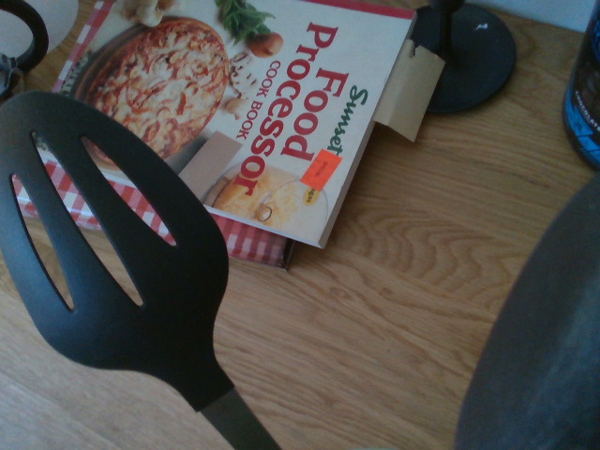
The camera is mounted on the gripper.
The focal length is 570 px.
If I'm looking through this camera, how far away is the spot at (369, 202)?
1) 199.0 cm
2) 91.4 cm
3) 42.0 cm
3
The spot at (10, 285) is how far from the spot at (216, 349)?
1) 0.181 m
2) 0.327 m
1
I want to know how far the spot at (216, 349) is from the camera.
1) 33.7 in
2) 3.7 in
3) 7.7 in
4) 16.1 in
4
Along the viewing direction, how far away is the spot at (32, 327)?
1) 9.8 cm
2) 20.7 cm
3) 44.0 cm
3
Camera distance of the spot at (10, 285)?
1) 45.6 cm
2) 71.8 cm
1
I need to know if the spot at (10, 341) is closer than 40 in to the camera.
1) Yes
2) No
1
